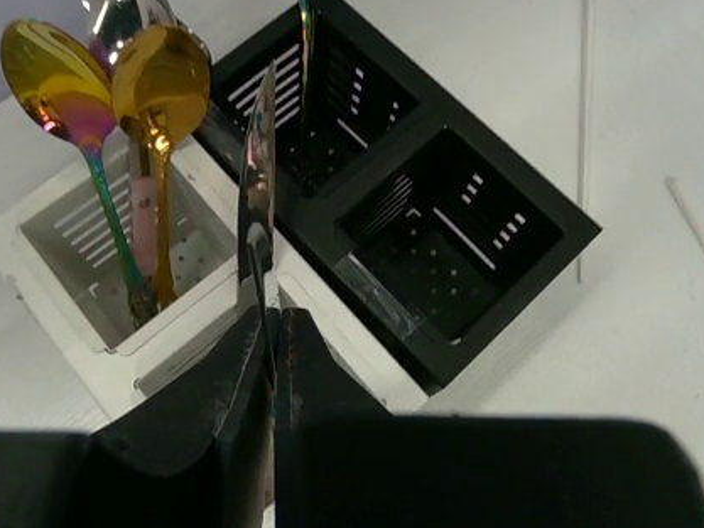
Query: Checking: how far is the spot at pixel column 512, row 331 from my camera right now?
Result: About 42.6 cm.
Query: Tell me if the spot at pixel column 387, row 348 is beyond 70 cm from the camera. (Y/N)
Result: N.
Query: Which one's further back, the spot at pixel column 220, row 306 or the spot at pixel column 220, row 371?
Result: The spot at pixel column 220, row 306.
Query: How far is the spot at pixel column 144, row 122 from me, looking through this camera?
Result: About 27.3 cm.
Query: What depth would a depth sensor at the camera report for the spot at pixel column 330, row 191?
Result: About 30.4 cm.
